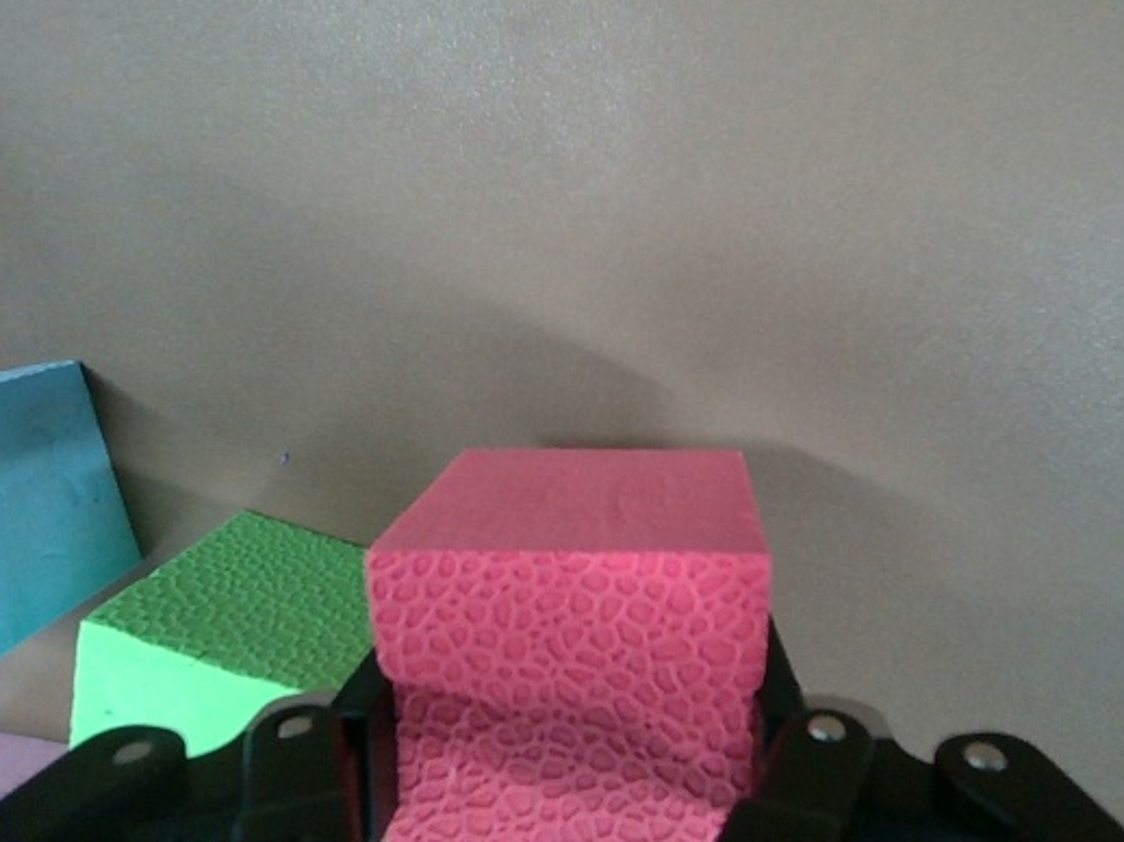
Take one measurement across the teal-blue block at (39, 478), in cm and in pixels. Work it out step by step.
Real size: about 6.5 cm
Opposite edges: (39, 365), (39, 630)
Apparent size = 630 - 365 = 265 px
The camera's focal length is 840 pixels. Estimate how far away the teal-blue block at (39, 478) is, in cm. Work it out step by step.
Depth = focal length * real size / apparent size = 840 * 6.5 / 265 = 20.6 cm
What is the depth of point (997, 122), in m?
0.19
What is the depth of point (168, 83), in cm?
20.4
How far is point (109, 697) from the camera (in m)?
0.18
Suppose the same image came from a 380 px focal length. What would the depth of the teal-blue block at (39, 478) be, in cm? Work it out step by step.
Depth = focal length * real size / apparent size = 380 * 6.5 / 265 = 9.3 cm
